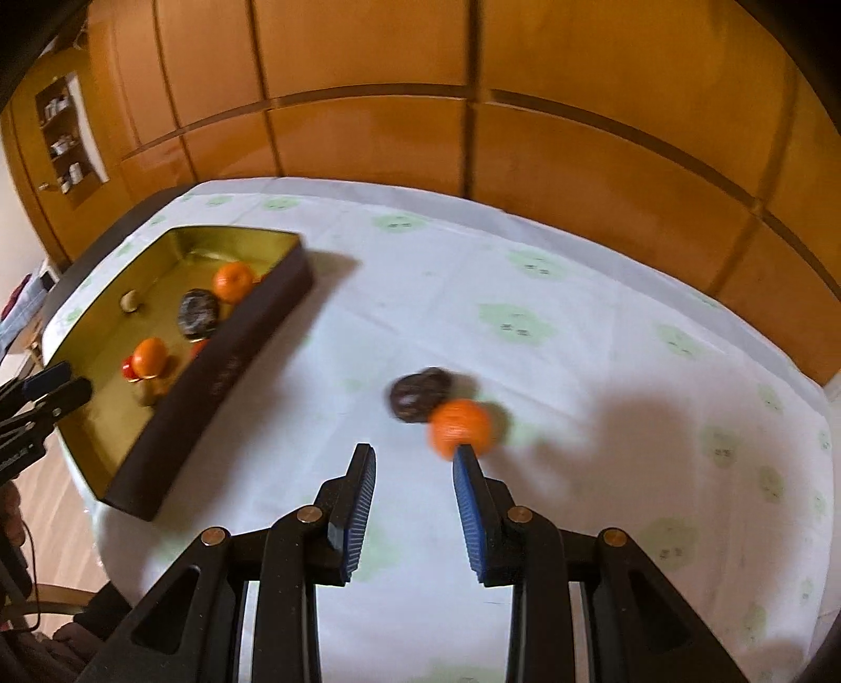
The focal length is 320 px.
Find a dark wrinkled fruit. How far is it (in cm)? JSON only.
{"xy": [416, 394], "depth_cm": 19.9}
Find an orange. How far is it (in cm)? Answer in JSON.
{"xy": [460, 421], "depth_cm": 18.7}
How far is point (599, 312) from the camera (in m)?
0.280
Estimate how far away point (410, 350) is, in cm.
25.5
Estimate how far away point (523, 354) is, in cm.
25.4
